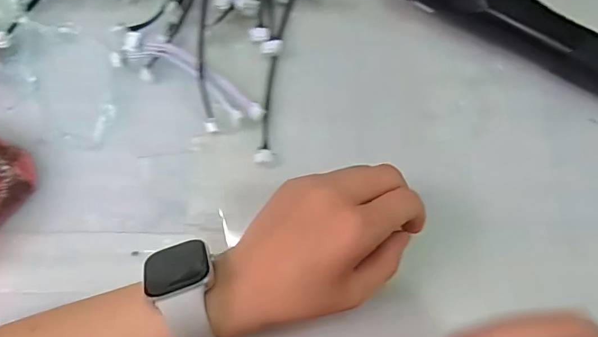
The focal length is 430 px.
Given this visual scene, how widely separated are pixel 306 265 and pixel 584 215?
216 millimetres

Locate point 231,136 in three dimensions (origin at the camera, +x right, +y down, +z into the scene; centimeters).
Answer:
(-5.0, -2.3, 31.2)

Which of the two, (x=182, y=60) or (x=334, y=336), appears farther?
(x=182, y=60)

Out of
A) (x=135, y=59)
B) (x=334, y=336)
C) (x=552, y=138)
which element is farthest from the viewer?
(x=552, y=138)

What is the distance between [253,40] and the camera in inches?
13.36

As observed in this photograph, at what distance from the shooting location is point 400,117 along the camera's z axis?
13.55 inches

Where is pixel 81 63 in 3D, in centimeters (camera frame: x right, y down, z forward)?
(-16.2, -7.8, 30.4)

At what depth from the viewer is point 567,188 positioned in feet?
1.087

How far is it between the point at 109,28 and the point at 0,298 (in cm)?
21.1

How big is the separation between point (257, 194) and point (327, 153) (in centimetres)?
6.3

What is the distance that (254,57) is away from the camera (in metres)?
0.337

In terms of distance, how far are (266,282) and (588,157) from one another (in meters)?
0.261

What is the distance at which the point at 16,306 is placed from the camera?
25.2 cm

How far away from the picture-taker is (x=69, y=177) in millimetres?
282

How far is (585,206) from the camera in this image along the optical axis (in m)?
0.329

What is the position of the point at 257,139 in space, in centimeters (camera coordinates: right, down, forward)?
(-3.2, -2.1, 31.4)

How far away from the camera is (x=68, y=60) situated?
306 millimetres

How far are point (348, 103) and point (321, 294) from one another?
0.160 meters

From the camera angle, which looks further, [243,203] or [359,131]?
[359,131]

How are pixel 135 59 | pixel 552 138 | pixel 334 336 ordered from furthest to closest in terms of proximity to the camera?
pixel 552 138 → pixel 135 59 → pixel 334 336

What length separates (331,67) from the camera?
342mm

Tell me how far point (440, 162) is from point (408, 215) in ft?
0.336
